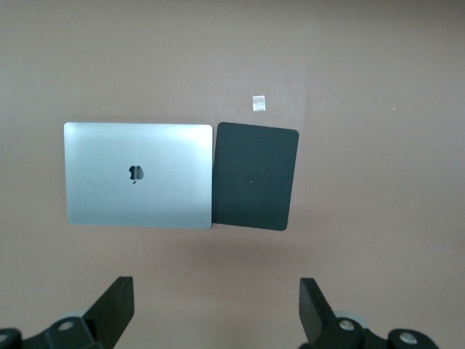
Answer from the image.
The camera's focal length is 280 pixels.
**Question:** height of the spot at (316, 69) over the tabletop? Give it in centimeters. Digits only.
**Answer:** 0.0

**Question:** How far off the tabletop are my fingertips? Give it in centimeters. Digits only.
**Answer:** 41.1

